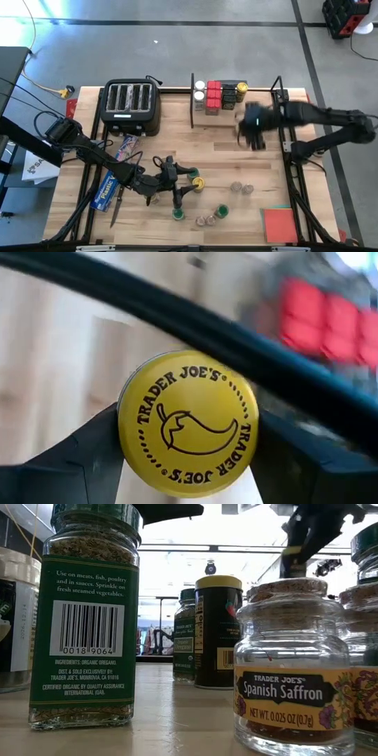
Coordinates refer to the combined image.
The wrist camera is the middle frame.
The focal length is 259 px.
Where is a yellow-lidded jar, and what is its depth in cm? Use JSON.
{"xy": [188, 423], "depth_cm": 8.4}
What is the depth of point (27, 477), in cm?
3.9
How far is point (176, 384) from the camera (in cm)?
8.4
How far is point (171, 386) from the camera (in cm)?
8.4
